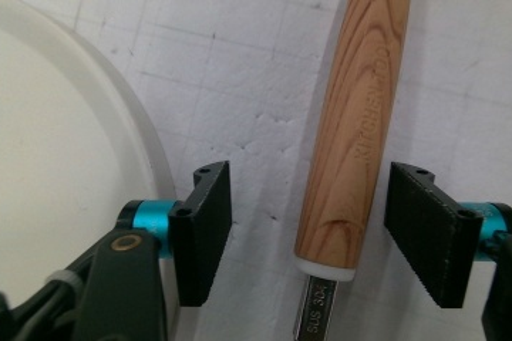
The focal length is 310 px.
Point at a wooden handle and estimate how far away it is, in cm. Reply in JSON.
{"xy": [363, 81], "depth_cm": 9.1}
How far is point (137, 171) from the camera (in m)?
0.105
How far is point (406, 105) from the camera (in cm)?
11.0
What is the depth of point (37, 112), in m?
0.109
